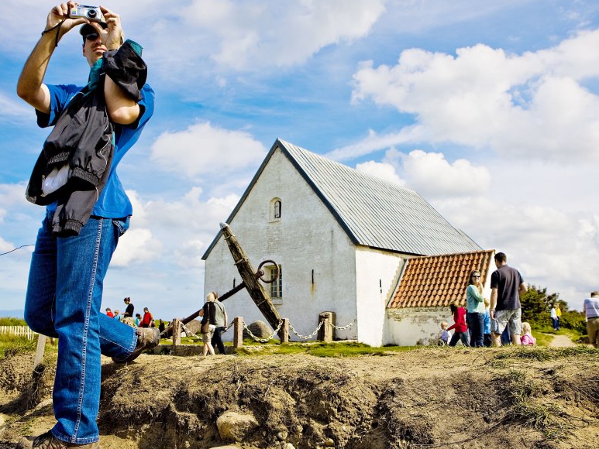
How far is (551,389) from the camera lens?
158 inches

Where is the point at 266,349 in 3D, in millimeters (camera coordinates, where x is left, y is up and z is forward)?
(684, -2589, 11191)

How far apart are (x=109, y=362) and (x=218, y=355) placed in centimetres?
131

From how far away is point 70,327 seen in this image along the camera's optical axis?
378cm

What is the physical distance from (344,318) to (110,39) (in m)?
14.0

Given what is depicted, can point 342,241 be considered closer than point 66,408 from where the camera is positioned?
No

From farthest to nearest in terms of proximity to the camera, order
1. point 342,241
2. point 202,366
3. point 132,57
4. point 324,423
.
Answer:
point 342,241 > point 202,366 > point 324,423 > point 132,57

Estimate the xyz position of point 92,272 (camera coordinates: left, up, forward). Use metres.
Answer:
(1.45, -0.33, 3.83)

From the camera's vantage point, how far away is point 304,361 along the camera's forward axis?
5510 millimetres

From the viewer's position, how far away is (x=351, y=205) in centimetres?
1930

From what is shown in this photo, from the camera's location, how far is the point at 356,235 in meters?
17.3

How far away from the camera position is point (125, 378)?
5.66 meters

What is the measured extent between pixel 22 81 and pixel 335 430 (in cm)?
346

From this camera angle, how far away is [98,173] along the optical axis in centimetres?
370

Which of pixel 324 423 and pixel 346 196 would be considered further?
pixel 346 196

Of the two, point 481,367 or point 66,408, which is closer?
point 66,408

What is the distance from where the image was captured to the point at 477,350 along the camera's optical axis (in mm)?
6171

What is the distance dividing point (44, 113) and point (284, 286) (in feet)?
49.2

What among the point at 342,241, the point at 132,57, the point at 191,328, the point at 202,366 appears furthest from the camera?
the point at 342,241

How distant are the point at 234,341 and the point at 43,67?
8.48 metres

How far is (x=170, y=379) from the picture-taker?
5.45m

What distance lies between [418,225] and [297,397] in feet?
60.7

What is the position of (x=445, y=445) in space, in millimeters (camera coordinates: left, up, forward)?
(-1036, -1564, 3789)
